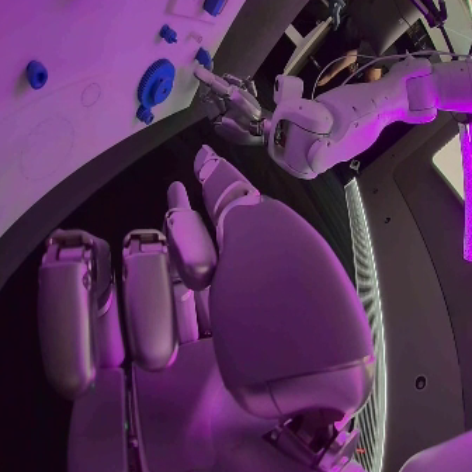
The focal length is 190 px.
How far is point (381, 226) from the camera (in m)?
1.71
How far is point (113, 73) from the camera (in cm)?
15.1
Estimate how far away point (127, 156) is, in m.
0.31
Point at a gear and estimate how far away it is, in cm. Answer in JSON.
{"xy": [155, 80], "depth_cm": 20.5}
